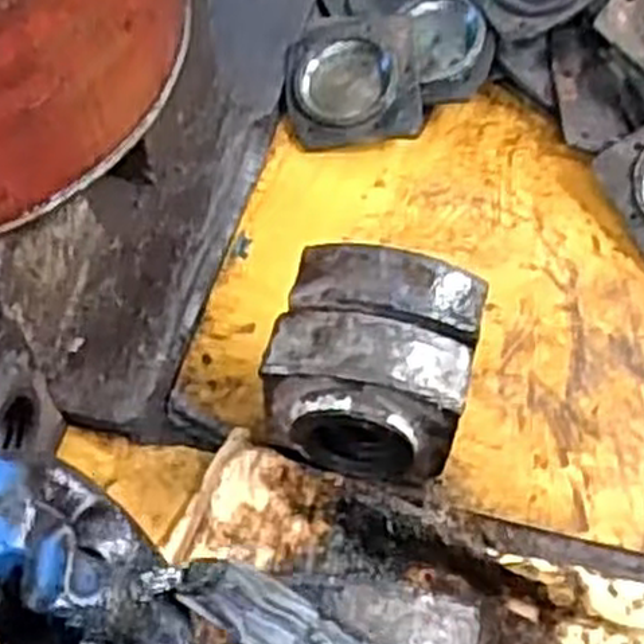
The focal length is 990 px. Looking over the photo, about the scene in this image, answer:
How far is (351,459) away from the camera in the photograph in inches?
30.86

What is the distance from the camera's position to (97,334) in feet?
2.95

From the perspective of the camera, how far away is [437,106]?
110.9 cm

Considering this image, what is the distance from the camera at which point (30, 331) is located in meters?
0.83

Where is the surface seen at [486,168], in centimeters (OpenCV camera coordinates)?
(17.2, -15.9, 106.6)

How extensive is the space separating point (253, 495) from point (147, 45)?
36.5 cm

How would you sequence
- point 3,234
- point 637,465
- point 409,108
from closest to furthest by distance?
point 3,234 → point 637,465 → point 409,108

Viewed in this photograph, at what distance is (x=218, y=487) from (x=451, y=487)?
20.1 centimetres

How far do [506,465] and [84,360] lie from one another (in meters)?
0.39

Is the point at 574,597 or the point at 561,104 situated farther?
the point at 561,104

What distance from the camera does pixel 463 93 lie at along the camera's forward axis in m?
1.08

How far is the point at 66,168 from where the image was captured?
2.495ft

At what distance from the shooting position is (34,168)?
74.0 cm

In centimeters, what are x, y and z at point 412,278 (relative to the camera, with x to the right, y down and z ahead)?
(7.0, -3.2, 77.5)

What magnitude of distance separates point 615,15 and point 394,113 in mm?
238

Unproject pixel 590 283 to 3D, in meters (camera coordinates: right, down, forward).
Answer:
(0.262, -0.036, 0.978)

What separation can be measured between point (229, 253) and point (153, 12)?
0.27 metres

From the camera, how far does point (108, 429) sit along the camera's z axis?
87.5 centimetres

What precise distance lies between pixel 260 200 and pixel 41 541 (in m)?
0.70

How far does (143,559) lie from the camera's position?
1.309 ft

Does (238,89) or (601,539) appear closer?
(601,539)

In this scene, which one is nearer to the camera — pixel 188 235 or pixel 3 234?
pixel 3 234

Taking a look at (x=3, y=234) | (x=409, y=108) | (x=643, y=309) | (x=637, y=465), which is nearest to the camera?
(x=3, y=234)
